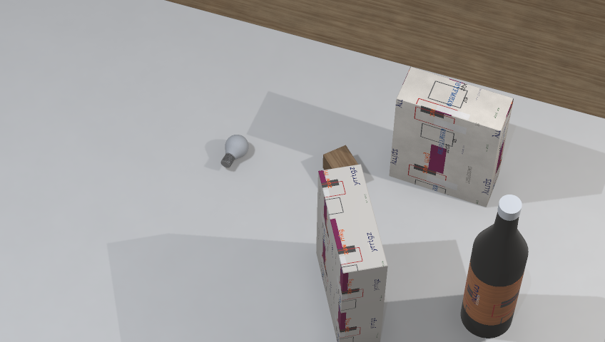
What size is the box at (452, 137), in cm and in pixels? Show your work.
Real size ~ 16.7 cm
Endpoints: (394, 120), (502, 153)
Size in pixels = sqrt((502 - 394)**2 + (153 - 120)**2) = 113 px
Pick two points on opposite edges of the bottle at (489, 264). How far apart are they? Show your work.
Real size ~ 7.3 cm
Endpoints: (470, 261), (523, 271)
Size in pixels = sqrt((523 - 470)**2 + (271 - 261)**2) = 54 px
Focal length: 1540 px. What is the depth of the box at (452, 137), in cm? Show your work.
Depth = focal length * real size / size in pixels = 1540 * 16.7 / 113 = 227.6 cm
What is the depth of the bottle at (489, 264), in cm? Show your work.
Depth = focal length * real size / size in pixels = 1540 * 7.3 / 54 = 208.2 cm
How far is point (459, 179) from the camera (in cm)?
233.0
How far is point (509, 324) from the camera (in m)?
2.234
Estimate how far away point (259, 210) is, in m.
2.357
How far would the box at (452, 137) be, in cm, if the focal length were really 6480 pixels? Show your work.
Depth = focal length * real size / size in pixels = 6480 * 16.7 / 113 = 957.7 cm
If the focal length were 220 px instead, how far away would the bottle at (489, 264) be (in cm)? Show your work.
Depth = focal length * real size / size in pixels = 220 * 7.3 / 54 = 29.7 cm
